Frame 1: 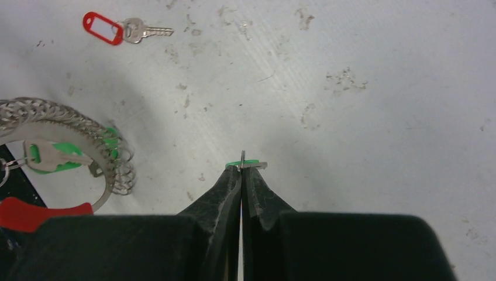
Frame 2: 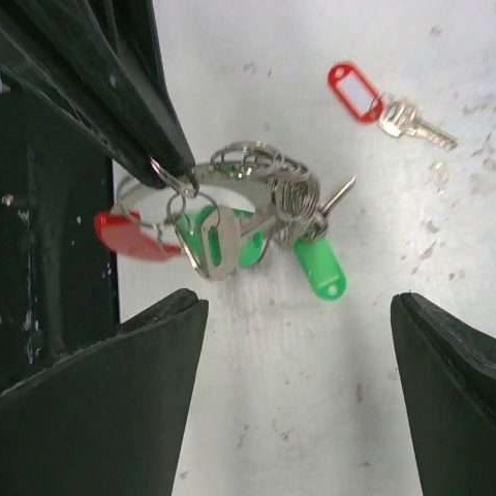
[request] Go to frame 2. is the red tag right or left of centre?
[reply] right
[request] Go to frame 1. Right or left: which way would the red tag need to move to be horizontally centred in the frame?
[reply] right
